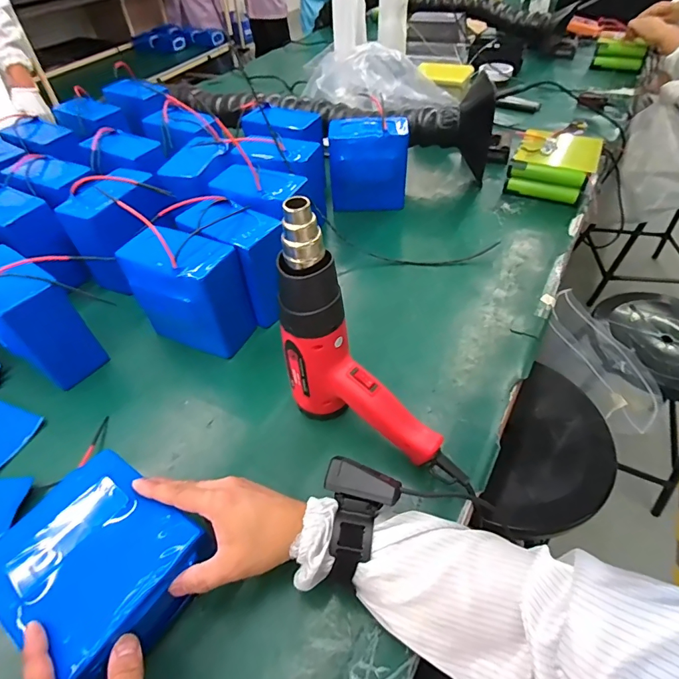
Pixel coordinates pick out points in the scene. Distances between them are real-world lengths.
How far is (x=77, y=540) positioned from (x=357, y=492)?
0.801 ft

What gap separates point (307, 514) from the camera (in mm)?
375

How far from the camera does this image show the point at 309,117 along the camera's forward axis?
81.4 centimetres

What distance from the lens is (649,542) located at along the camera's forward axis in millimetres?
1091

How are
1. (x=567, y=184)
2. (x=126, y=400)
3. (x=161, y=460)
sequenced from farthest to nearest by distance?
1. (x=567, y=184)
2. (x=126, y=400)
3. (x=161, y=460)

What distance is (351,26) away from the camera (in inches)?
37.13

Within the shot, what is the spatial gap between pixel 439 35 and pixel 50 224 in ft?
4.737

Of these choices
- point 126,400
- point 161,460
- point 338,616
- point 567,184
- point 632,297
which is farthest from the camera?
point 632,297

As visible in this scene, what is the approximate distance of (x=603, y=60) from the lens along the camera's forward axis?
49.59 inches

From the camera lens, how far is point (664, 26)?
44.78 inches

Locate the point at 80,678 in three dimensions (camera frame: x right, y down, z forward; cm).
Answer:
(-18.8, 24.6, 30.1)

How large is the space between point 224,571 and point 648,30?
161.1 cm

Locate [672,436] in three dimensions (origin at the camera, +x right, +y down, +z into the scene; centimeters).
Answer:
(86.1, 25.2, 108.8)

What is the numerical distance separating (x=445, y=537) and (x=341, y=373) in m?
0.184

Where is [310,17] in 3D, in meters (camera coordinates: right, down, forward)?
(-0.144, -1.601, 2.113)

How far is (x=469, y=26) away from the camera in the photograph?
5.221 ft

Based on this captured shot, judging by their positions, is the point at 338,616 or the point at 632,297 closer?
the point at 338,616

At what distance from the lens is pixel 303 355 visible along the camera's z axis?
429 mm

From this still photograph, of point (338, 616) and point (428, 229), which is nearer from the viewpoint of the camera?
point (338, 616)

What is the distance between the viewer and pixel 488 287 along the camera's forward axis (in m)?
0.663

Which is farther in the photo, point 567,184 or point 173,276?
point 567,184

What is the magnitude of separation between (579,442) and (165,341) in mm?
633

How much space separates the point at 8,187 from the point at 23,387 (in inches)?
12.85
